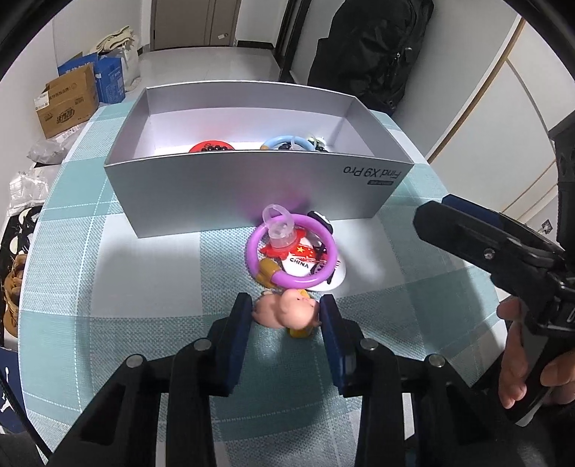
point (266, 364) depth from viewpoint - 107 mm
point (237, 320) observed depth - 90 mm
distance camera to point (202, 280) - 124 mm
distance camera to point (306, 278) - 116 mm
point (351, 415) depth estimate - 97 mm
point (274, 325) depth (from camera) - 112 mm
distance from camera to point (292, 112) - 183 mm
